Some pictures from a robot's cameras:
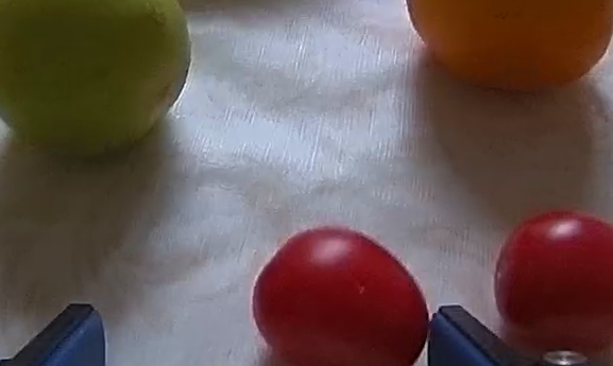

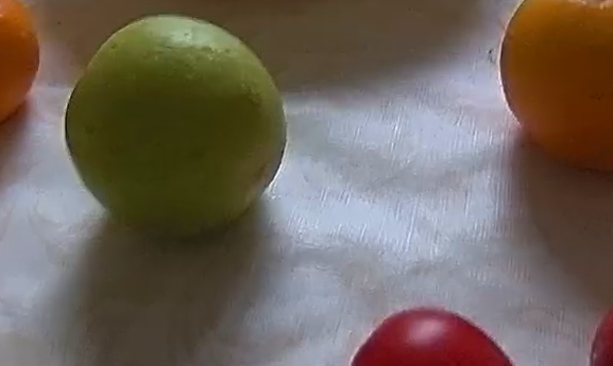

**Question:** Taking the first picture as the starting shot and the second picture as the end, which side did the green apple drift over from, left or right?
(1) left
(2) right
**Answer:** (1) left

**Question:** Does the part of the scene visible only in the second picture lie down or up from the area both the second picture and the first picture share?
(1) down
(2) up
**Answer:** (2) up

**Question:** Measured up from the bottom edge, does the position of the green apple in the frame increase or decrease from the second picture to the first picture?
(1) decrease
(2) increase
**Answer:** (2) increase

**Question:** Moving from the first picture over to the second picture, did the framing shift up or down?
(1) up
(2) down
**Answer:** (1) up

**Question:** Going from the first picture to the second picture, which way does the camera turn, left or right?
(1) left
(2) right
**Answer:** (1) left

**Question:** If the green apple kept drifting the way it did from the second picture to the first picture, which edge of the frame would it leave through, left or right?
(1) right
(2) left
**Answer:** (2) left

